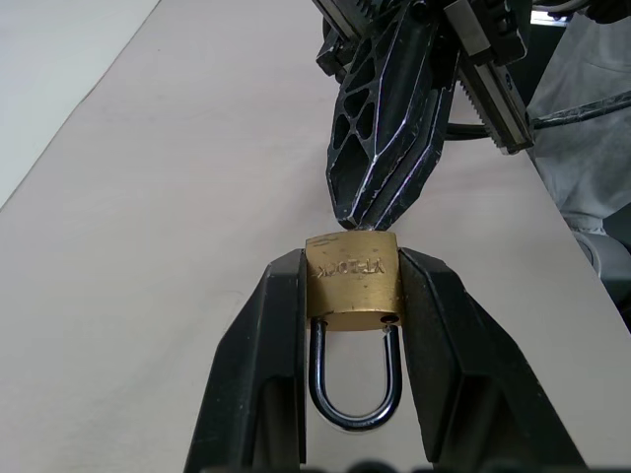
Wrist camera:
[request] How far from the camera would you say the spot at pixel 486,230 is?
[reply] About 22.9 centimeters
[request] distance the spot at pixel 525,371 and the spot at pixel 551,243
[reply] About 18.7 centimeters
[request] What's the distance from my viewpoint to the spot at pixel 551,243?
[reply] About 22.1 centimeters
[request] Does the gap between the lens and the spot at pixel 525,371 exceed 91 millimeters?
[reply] No
